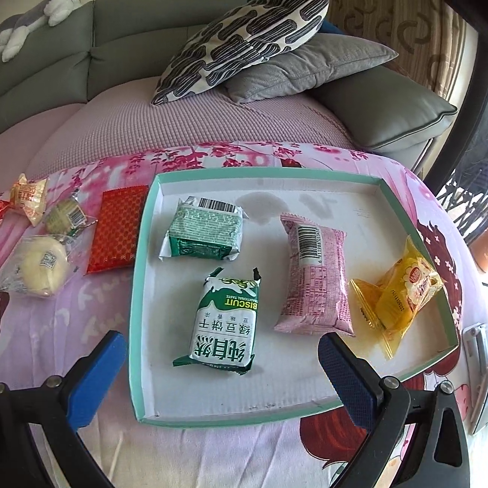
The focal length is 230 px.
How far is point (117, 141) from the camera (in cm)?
33.7
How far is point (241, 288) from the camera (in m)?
0.162
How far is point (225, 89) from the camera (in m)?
0.393
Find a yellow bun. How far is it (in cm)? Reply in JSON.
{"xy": [43, 266], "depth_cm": 16.0}
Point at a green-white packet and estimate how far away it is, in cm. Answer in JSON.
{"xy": [223, 338], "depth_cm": 14.6}
